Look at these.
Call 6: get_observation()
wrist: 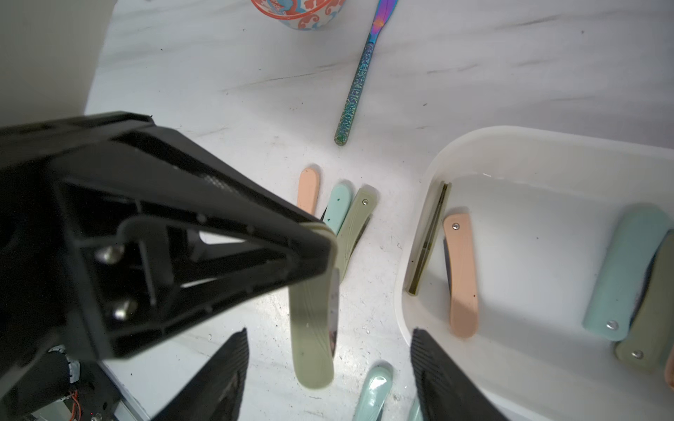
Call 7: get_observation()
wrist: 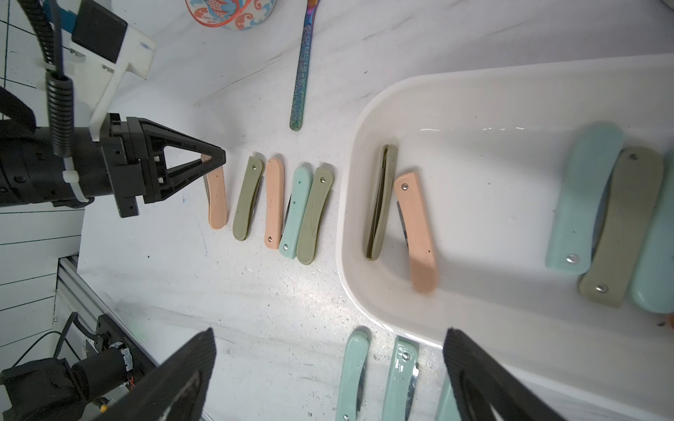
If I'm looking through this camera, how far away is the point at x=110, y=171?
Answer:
7.8 inches.
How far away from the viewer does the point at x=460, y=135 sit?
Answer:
8.1 inches.
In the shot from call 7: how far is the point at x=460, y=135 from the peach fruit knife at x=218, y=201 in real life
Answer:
11.4 inches.
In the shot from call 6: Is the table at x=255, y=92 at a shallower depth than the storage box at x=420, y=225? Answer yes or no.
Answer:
No.
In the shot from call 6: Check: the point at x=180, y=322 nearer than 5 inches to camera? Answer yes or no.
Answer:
Yes.
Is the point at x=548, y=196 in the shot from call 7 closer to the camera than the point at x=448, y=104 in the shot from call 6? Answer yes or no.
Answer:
Yes.
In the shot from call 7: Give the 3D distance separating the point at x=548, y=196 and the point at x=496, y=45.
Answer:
4.8 inches.
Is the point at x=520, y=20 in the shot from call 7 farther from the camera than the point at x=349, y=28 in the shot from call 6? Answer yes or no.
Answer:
No.
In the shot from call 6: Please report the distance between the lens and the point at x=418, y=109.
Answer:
9.4 inches.
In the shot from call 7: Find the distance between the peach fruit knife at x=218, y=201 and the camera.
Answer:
12.4 inches.
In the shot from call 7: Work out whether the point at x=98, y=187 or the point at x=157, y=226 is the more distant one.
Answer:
The point at x=157, y=226.
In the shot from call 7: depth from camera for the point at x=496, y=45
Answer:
7.7 inches.
